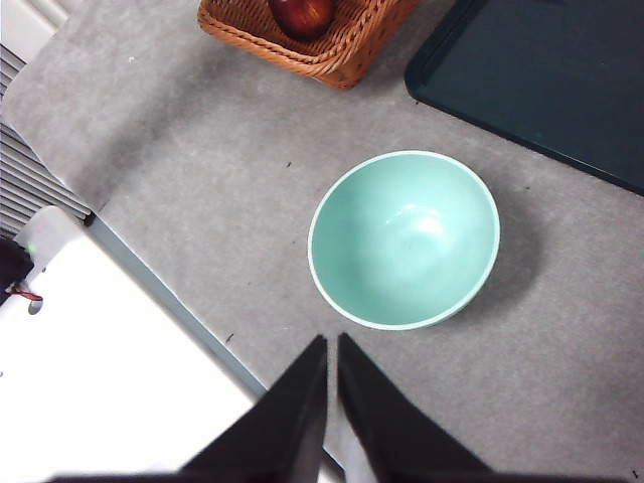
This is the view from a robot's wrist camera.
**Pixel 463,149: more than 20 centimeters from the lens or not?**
Yes.

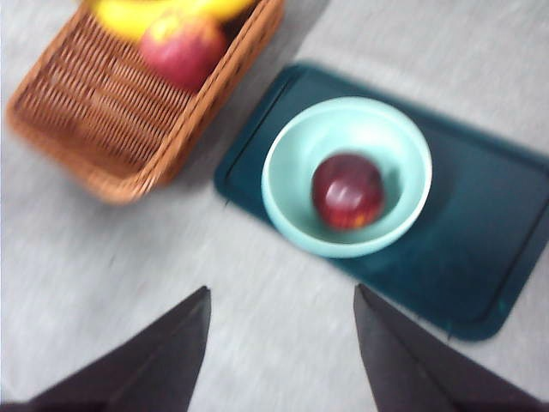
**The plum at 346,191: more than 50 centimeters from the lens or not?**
No.

